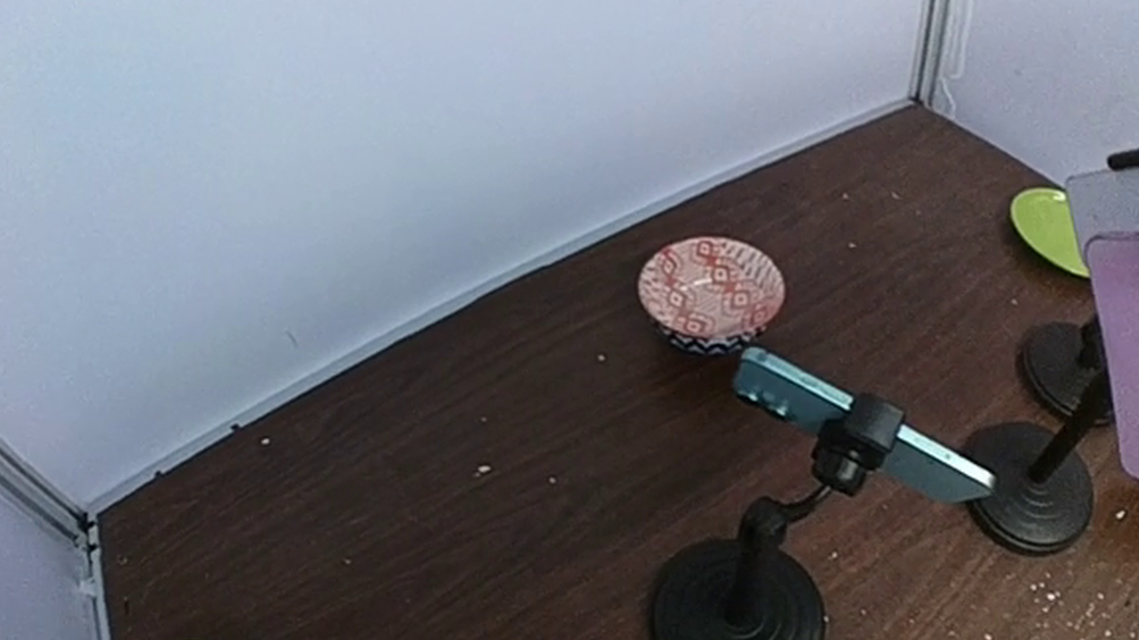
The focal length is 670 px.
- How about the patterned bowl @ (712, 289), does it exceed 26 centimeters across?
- No.
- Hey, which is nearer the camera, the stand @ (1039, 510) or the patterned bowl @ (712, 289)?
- It looks like the stand is nearer.
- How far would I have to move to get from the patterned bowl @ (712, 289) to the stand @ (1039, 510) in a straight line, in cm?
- Straight line: 32.8 centimeters.
